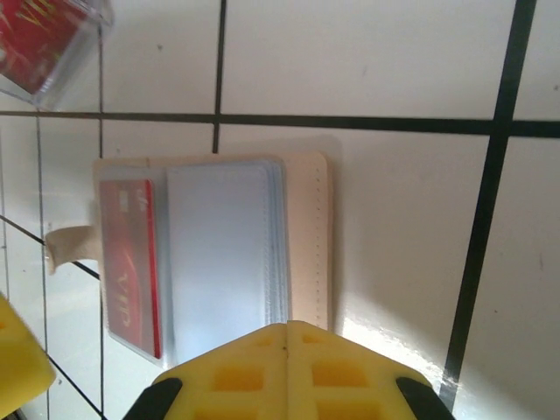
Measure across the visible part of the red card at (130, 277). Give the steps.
True span: about 8.6 cm
Opposite edges: (125, 181), (134, 345)
Apparent span = sqrt((134 - 125)^2 + (345 - 181)^2) = 164 px
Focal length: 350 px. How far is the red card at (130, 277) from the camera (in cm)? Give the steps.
Distance = focal length * true span / apparent span = 350 * 8.6 / 164 = 18.4 cm
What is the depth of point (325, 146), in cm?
11.1
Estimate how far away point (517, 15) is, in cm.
7.8
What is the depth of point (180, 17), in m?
0.148
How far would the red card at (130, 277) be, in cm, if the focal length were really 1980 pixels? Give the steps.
Distance = focal length * true span / apparent span = 1980 * 8.6 / 164 = 103.8 cm
